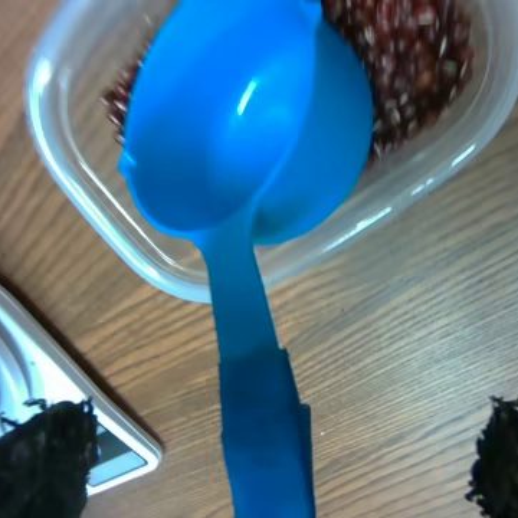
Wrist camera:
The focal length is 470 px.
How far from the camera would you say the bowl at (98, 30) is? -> Approx. 15.4 cm.
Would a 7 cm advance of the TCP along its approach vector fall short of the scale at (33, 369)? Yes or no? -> Yes.
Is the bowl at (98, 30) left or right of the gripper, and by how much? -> Left by 6.6 cm.
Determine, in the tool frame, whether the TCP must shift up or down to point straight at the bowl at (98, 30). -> Up.
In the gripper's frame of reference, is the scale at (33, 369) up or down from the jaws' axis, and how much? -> Down by 11.7 cm.
